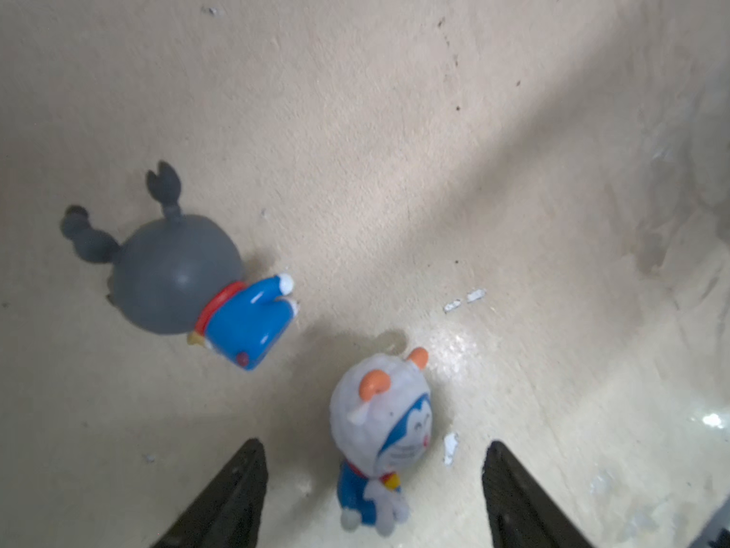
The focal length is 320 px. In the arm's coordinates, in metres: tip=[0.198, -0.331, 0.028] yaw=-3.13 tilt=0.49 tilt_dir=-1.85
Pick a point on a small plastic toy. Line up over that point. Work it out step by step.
Small plastic toy: pixel (379, 401)
Where the gripper would land: (379, 462)
Offset right in the picture: about -0.002 m
Offset up in the picture: about 0.021 m
Picture right, in the arm's axes = (cos(yaw), sin(yaw)) = (cos(-3.13), sin(-3.13)) = (-1.000, -0.012)
Picture up, in the arm's axes = (-sin(yaw), cos(yaw)) = (0.012, -1.000)
Move = offset right * picture right + offset up * picture up = -0.002 * (-1.000, -0.012) + 0.021 * (0.012, -1.000) = (0.002, -0.021) m
Goal = tip + move = (0.198, -0.331) + (0.002, -0.021) = (0.200, -0.352) m
Distance to move = sqrt(0.002^2 + (-0.021)^2) = 0.021 m
Already lined up (within 0.02 m)? 0.021 >= 0.02, so no
